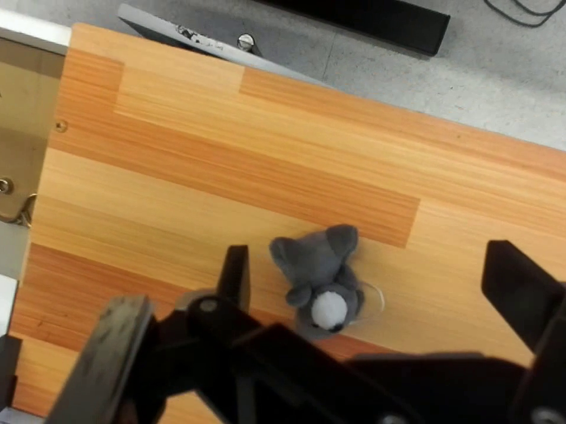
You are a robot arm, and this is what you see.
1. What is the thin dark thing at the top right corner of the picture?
A black cable
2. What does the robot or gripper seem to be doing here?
It seems to be reaching for a small grey plush toy on a wooden surface.
3. nearer the camera? the spot at (226, 304) or the spot at (410, 222)
spot at (226, 304)
4. Estimate depth: the wooden countertop seen at (215, 182). Answer in cm. Number only.
25.5
5. Estimate how far the wooden countertop seen at (215, 182) lies from the grey plush toy seen at (312, 262) in the physical scene. Answer in cm. Number only.
7.4
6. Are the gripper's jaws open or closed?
The gripper's jaws are wide open.
